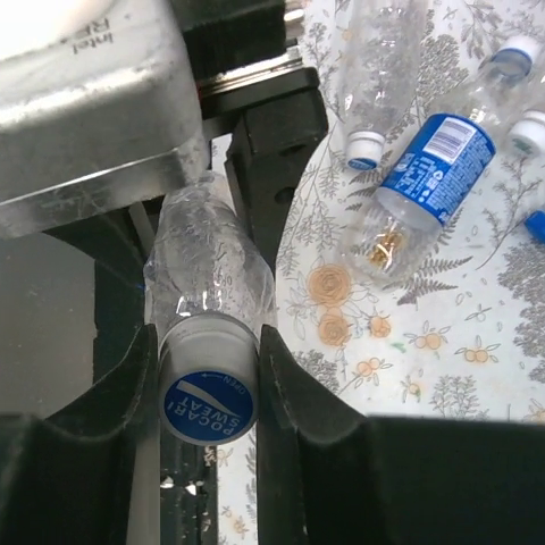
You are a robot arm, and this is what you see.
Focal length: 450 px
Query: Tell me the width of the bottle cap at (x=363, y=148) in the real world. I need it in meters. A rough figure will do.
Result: About 0.03 meters, judging by the image.
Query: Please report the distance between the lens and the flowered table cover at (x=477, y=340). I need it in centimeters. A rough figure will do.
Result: I'd say 36 centimeters.
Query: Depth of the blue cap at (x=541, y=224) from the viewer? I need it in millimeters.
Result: That's 333 millimeters.
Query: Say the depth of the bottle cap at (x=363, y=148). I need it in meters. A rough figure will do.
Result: Looks like 0.37 meters.
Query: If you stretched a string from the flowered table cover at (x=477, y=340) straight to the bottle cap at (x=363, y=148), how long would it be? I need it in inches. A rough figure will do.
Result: The distance is about 7 inches.
